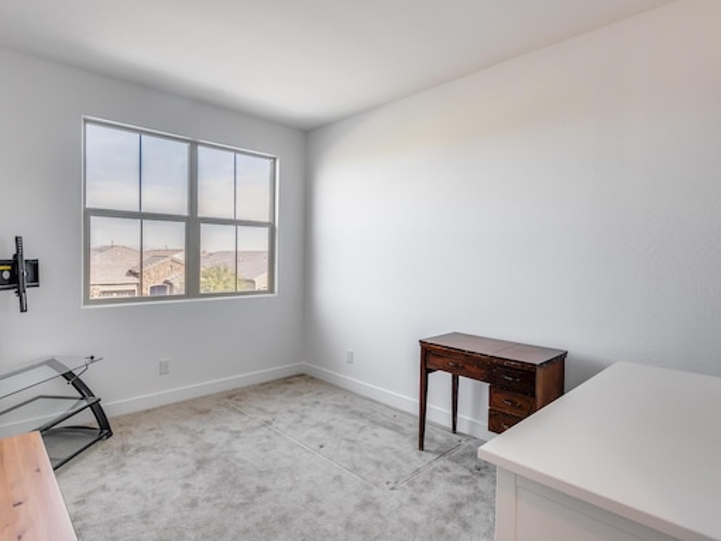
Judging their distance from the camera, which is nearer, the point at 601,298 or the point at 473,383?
the point at 601,298

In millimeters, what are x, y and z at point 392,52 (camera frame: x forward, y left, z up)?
(2699, -212, 1457)

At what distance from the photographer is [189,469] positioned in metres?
2.46

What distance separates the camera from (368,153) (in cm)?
378

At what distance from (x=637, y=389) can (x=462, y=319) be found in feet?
4.88

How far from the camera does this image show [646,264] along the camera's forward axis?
2.31 metres

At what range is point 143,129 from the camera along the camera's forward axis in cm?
326

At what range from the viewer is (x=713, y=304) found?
83.9 inches

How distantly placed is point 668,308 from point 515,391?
3.00 ft

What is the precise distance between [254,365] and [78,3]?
10.3 ft

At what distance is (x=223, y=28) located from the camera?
2.38 m

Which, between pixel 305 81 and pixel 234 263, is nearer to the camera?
pixel 305 81

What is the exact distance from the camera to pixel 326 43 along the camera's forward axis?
101 inches

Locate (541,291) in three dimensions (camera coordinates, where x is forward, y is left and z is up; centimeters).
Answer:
(272, -118, -14)

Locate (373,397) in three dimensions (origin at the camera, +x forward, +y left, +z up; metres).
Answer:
(3.76, -0.11, -1.17)

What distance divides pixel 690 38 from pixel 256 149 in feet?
10.9

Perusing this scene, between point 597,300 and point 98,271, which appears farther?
point 98,271

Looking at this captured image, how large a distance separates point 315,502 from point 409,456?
0.77 m

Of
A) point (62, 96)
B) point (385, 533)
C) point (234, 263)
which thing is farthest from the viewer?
point (234, 263)

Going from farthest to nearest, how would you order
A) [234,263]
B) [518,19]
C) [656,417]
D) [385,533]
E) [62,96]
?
1. [234,263]
2. [62,96]
3. [518,19]
4. [385,533]
5. [656,417]

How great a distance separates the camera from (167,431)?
2.96 meters

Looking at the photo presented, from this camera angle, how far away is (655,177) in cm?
228

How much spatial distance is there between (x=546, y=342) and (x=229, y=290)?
2.82 m
